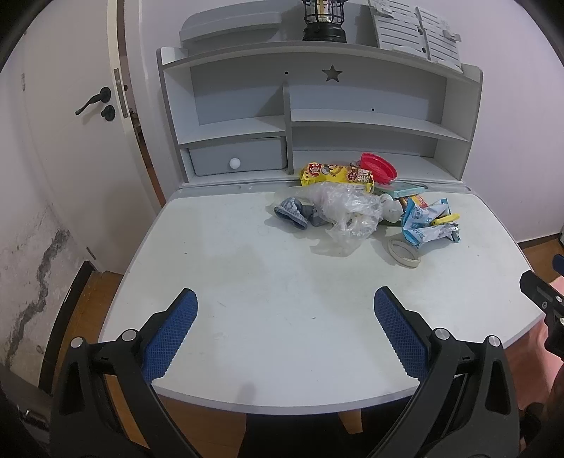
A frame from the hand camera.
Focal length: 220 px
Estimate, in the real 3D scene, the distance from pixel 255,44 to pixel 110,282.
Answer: Approximately 144.9 centimetres.
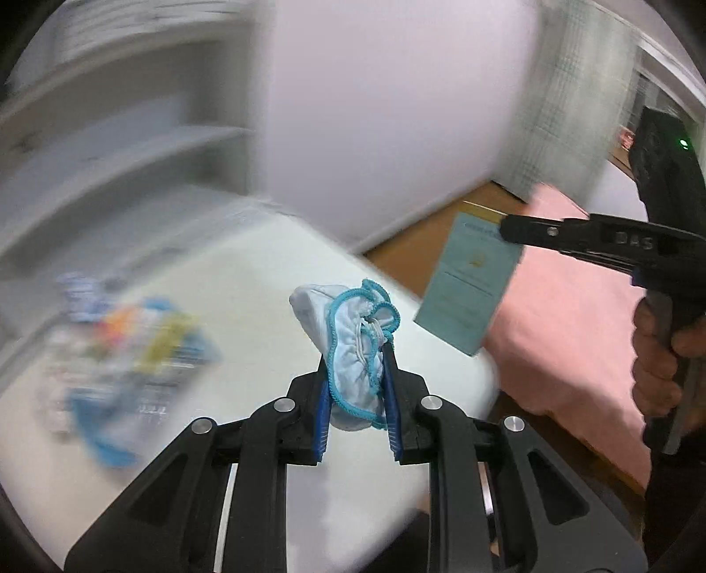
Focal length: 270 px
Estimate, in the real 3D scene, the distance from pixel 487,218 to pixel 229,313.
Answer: Approximately 25.6 centimetres.
